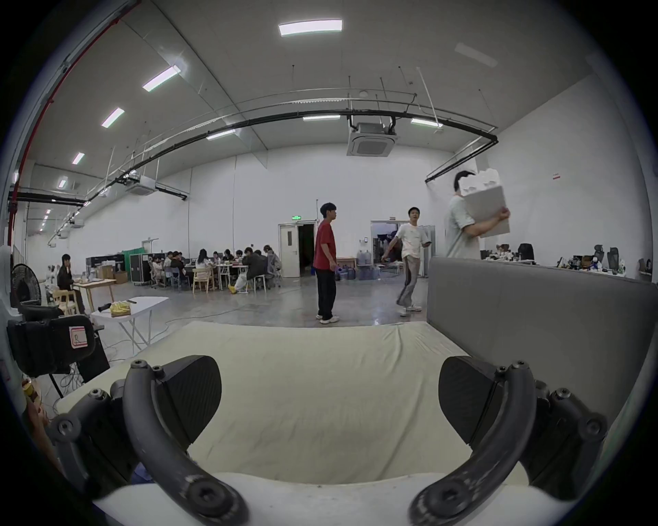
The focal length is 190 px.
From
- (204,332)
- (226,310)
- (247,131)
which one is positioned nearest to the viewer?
(204,332)

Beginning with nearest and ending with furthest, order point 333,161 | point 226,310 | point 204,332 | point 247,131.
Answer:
point 204,332 < point 226,310 < point 247,131 < point 333,161

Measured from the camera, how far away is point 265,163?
675.2 cm

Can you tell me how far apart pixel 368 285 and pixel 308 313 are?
2.777 meters

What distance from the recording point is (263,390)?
0.684 m

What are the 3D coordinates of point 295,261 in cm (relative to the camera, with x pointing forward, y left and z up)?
(729.7, 127.4, 5.2)

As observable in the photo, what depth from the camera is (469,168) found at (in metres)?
5.933

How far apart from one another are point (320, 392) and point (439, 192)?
330.65 inches

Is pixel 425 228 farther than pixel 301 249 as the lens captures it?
No

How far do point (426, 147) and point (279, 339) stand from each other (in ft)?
28.990

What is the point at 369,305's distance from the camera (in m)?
3.671

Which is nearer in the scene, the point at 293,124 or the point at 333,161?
the point at 293,124

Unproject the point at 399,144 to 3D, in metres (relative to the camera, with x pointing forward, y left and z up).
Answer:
(6.709, -2.895, 4.882)

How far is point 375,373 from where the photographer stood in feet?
2.628

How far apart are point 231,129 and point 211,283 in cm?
425.1

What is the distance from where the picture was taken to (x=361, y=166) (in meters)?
6.866

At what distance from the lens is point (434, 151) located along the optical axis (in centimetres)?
671.7

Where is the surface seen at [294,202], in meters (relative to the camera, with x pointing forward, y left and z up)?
(7.028, 1.278, 2.267)

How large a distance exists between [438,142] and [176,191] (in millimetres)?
11106

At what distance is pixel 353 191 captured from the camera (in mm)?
6954

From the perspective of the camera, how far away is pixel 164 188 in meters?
5.504

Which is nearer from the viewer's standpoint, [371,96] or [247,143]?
[371,96]

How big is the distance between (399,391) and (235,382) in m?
0.720
